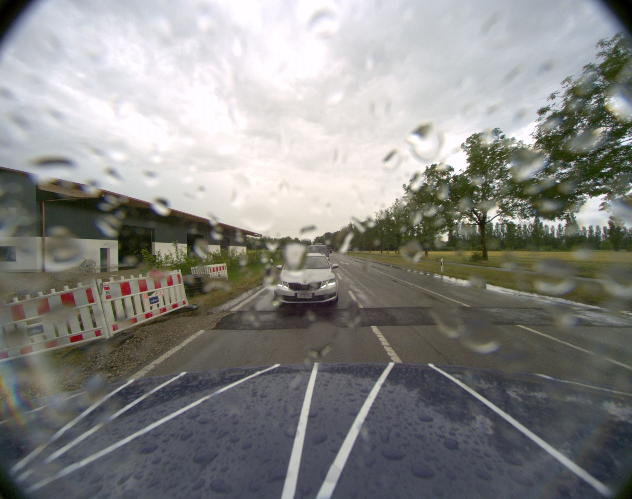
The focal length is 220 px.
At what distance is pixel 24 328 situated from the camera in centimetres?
354

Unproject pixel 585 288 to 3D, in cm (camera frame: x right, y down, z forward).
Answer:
(1107, 152, 918)

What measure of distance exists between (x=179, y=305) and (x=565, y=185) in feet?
71.5

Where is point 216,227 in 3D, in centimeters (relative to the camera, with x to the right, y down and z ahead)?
(-2350, -572, 5154)

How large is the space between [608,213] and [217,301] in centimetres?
2278

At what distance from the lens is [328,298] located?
5.86 m

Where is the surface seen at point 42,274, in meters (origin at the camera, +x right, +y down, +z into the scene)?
(-22.10, 1.85, 17.85)

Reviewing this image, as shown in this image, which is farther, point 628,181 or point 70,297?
point 628,181

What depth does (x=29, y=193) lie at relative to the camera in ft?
61.4

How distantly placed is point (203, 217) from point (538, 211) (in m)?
39.3

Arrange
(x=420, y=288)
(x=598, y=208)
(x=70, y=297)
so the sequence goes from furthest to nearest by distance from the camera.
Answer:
(x=598, y=208), (x=70, y=297), (x=420, y=288)

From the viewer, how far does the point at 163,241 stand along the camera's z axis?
34.0m

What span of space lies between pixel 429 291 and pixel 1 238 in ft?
107

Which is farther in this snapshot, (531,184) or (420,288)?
(531,184)

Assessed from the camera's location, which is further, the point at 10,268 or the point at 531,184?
the point at 10,268

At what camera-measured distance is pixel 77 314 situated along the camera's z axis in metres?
3.55

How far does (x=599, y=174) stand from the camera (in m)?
12.6

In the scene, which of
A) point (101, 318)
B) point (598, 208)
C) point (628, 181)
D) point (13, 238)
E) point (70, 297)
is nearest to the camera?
point (101, 318)

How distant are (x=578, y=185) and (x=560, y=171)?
1759 mm

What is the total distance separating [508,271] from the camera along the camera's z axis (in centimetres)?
1618

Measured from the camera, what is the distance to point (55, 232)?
2000 centimetres

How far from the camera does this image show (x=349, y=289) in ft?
29.1

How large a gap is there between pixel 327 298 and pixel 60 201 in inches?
1042
